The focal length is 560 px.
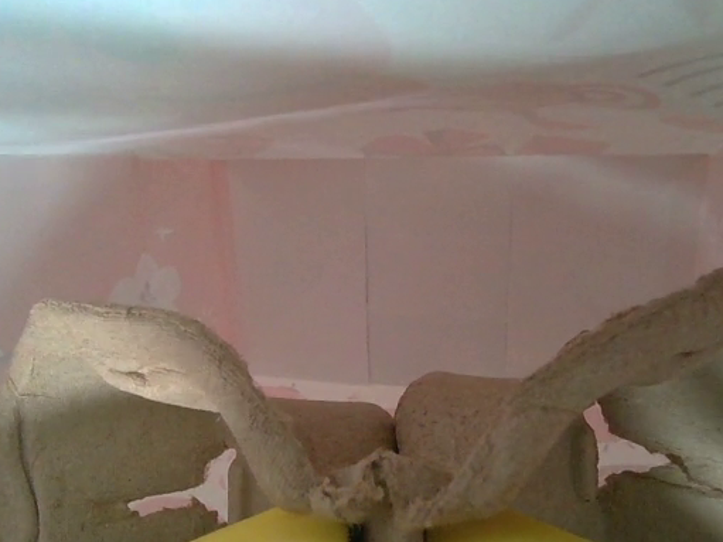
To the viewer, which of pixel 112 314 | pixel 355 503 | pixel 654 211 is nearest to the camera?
pixel 355 503

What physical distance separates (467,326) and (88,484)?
18.6 cm

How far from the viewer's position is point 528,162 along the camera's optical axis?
23.9 centimetres

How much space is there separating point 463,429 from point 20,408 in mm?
81

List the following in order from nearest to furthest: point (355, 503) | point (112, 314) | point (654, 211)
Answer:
point (355, 503) < point (112, 314) < point (654, 211)

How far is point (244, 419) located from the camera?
0.076 metres

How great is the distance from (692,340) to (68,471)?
114 millimetres

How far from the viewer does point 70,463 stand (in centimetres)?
11.0

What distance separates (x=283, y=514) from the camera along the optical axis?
0.076 metres

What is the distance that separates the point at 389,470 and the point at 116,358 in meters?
0.054

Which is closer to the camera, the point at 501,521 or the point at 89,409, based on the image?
the point at 501,521

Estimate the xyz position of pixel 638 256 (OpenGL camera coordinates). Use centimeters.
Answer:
(12.5, 0.6, -24.5)

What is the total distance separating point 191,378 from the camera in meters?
0.086

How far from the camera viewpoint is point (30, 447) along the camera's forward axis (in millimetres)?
106

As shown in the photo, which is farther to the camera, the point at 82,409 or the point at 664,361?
the point at 82,409

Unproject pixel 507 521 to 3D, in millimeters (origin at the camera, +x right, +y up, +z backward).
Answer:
(20, -34, -73)

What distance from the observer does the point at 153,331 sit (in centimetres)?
8.6

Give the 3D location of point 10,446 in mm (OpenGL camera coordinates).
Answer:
(-65, -32, -103)

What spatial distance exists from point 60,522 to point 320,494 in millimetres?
71

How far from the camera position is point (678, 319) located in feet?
0.238

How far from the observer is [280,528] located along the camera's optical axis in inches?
2.87

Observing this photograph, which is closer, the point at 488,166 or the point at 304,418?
the point at 304,418

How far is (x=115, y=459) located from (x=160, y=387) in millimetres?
30
